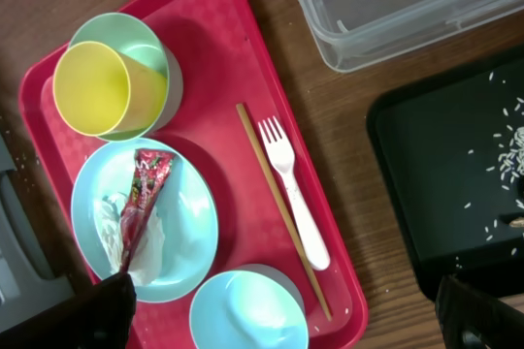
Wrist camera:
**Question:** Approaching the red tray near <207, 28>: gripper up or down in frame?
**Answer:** up

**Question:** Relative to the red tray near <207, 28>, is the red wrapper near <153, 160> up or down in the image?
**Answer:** down

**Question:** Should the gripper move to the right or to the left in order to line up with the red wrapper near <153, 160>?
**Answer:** left

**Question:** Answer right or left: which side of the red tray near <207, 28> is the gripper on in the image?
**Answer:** right

